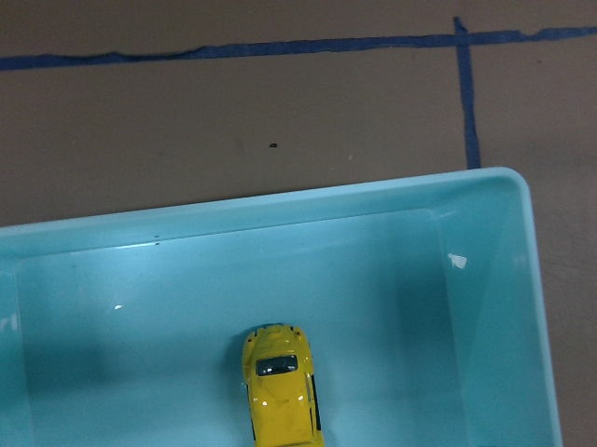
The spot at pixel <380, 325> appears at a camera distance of 310 mm.
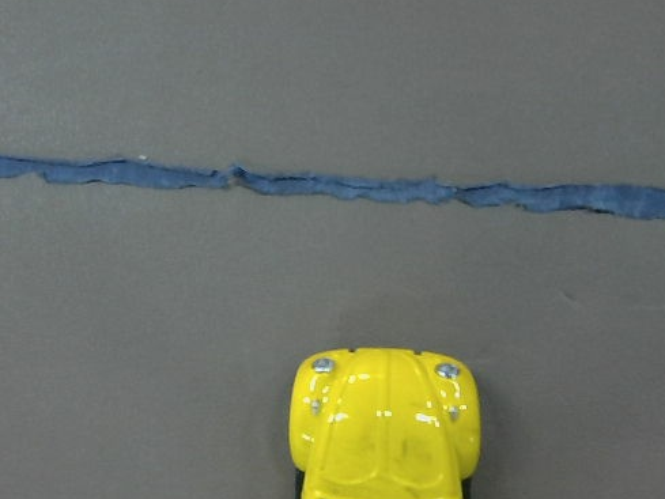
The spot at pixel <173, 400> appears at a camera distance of 181 mm.
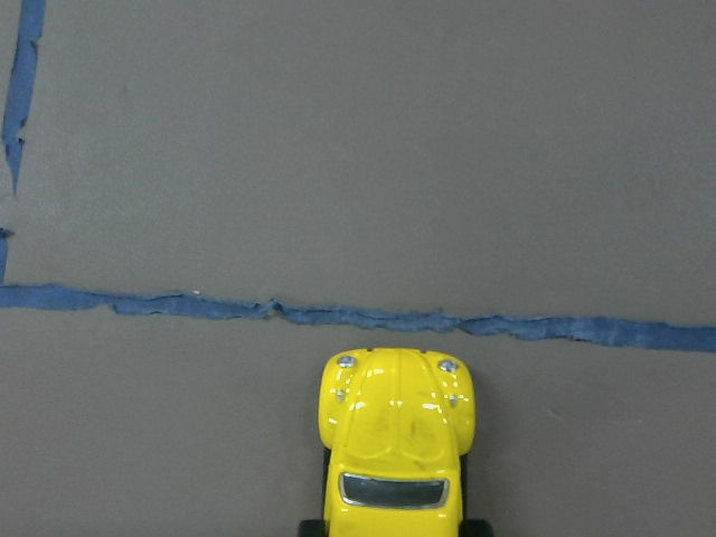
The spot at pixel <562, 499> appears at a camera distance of 169 mm.
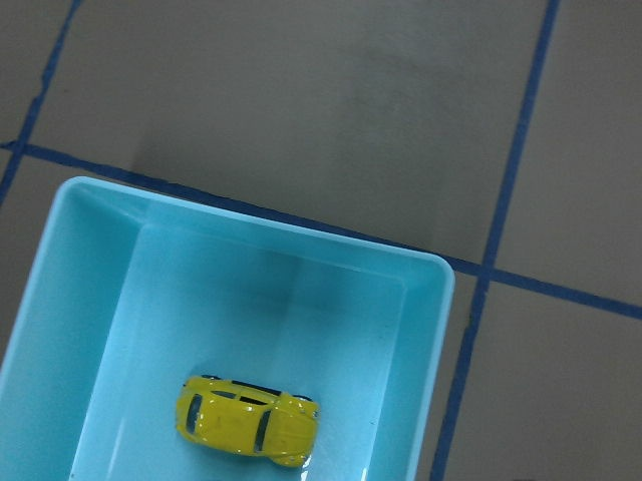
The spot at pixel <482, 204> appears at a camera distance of 384 mm.
